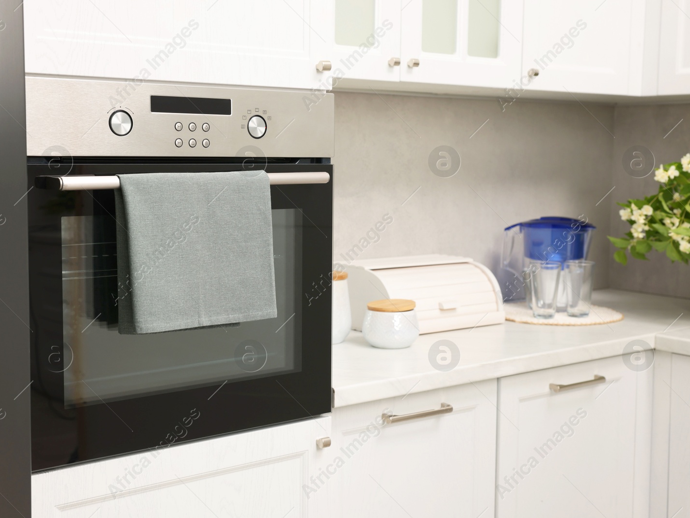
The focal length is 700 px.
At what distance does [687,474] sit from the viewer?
174 cm

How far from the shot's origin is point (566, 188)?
2.34 m

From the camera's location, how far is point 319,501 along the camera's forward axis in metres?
1.27

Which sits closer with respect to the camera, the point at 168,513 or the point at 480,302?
the point at 168,513

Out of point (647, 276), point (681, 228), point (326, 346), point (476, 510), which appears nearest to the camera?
point (326, 346)

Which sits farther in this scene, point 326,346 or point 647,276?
point 647,276

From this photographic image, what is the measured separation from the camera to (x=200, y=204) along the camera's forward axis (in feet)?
3.52

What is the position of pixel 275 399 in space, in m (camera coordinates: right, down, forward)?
(-0.12, 0.24, 1.21)

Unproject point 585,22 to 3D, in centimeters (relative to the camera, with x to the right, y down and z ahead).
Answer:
(62, -61, 182)

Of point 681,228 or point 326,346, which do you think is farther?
point 681,228

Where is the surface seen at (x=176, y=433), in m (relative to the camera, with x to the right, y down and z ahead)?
(-0.27, 0.28, 1.13)

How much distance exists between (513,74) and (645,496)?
1.14 m

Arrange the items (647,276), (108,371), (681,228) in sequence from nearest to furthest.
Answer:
(108,371), (681,228), (647,276)

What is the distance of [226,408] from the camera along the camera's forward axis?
46.0 inches

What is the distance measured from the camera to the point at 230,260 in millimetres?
1105

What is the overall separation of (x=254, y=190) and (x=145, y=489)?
0.50 metres

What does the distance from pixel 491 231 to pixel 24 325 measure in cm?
150

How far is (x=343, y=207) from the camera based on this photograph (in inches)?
73.9

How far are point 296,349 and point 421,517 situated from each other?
491mm

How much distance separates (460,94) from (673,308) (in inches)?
36.1

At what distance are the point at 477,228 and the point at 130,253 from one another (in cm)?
134

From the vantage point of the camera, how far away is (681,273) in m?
2.31

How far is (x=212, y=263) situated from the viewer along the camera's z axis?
3.58 ft
